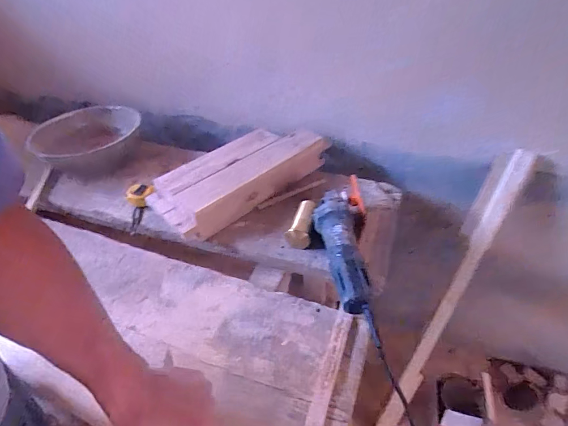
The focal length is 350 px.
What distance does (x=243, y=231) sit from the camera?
0.745m

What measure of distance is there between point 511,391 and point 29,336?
131.5 centimetres

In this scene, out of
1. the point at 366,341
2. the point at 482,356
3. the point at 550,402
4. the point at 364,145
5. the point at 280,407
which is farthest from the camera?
the point at 482,356

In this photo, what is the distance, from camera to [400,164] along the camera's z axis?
3.105ft

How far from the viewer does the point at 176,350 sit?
538 mm

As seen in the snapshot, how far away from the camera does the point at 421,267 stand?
1062 mm

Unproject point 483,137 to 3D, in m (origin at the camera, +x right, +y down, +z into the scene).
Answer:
(0.466, -0.177, 0.830)

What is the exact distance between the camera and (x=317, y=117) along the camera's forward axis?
978mm

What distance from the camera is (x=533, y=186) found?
783mm

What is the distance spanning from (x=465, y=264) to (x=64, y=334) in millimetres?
793

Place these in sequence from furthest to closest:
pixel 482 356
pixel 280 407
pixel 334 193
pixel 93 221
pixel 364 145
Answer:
pixel 482 356 > pixel 364 145 > pixel 93 221 > pixel 334 193 > pixel 280 407

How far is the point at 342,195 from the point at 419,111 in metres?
0.296

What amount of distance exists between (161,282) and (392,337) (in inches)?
33.33

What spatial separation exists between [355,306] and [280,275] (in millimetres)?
194

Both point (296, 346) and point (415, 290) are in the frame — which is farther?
point (415, 290)

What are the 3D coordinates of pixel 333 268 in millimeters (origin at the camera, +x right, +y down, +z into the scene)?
(84, 93, 599)

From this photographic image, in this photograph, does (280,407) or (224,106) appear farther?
(224,106)

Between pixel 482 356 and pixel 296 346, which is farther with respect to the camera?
pixel 482 356

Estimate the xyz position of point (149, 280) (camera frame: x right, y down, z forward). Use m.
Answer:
(-0.248, 0.124, 0.656)

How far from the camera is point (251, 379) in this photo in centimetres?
50.4

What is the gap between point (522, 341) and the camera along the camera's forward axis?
1165 millimetres

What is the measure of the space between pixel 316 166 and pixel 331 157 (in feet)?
0.288

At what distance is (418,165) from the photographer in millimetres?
931
